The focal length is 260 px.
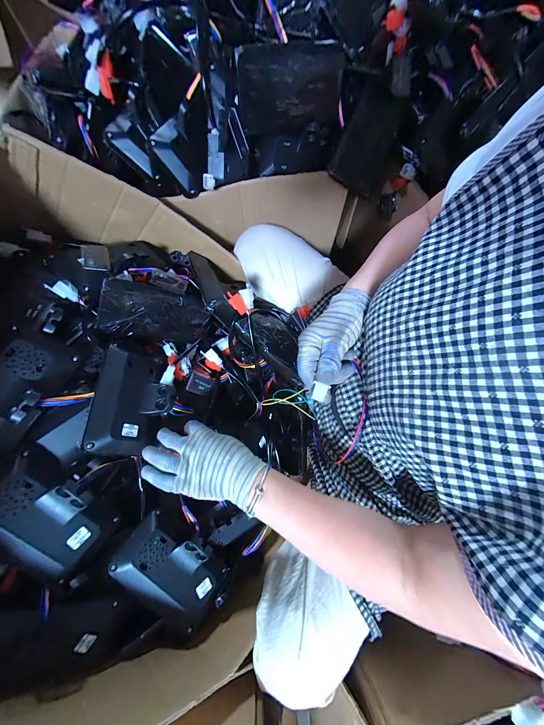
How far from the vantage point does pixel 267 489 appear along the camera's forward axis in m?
0.31

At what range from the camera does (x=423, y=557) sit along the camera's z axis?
0.23 m

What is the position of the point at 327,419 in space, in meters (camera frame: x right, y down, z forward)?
(0.085, 0.089, 0.396)

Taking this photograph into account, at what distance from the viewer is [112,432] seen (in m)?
0.34

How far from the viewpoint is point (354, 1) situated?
0.35m

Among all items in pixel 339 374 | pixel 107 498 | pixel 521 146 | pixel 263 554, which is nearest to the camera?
pixel 521 146

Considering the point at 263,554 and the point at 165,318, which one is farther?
the point at 263,554

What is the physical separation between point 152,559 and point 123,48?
0.81 m

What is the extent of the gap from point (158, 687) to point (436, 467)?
41.6 centimetres

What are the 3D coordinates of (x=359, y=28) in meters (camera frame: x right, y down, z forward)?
(0.125, -0.479, 0.368)

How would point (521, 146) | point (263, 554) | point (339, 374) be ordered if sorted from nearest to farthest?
point (521, 146) < point (339, 374) < point (263, 554)

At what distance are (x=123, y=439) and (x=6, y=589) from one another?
214 millimetres

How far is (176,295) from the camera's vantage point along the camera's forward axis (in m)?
0.41

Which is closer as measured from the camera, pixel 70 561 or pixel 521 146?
pixel 521 146

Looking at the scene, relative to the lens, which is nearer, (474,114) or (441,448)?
(441,448)

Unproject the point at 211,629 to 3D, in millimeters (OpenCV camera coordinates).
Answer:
(-91, 401, 385)

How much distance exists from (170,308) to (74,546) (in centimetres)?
33.8

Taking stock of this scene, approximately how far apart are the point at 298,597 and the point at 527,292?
0.43 metres

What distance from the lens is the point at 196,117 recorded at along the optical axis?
0.41 metres

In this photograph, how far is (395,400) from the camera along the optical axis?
0.778ft

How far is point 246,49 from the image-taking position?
1.122 feet

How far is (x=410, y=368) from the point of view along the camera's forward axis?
22.9cm

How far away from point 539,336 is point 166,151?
49.9cm
